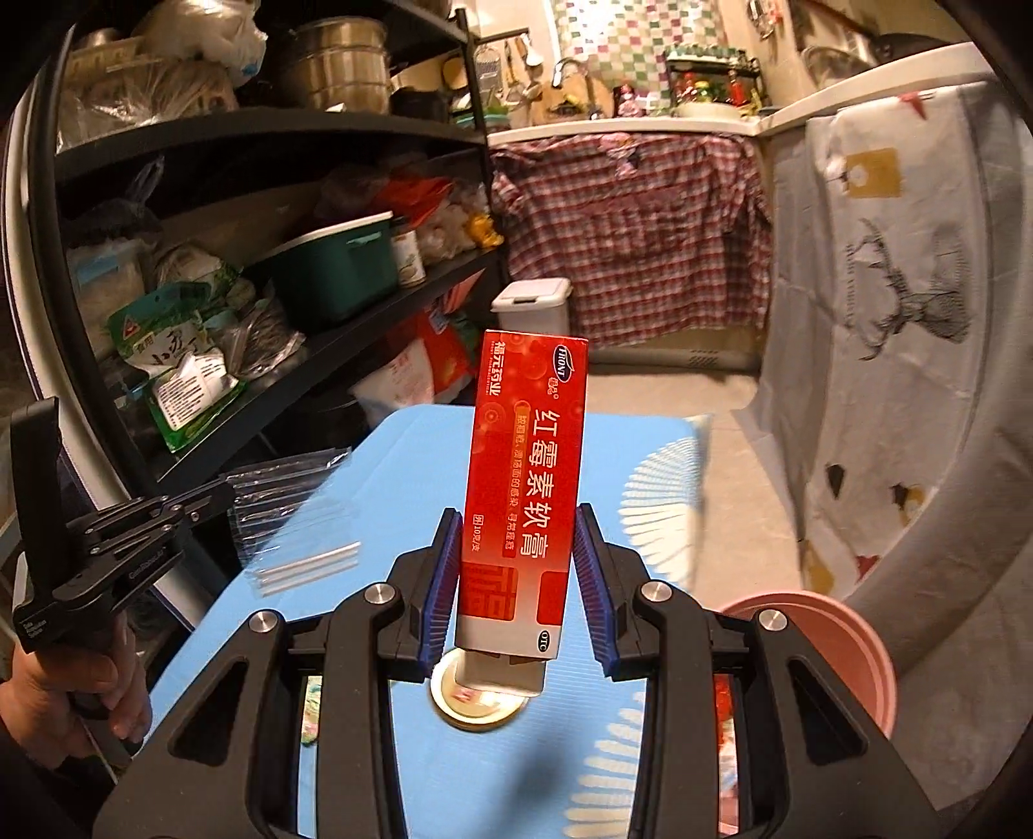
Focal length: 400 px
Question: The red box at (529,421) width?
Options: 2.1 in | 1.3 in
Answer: 1.3 in

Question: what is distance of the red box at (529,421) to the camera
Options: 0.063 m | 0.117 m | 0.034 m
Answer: 0.117 m

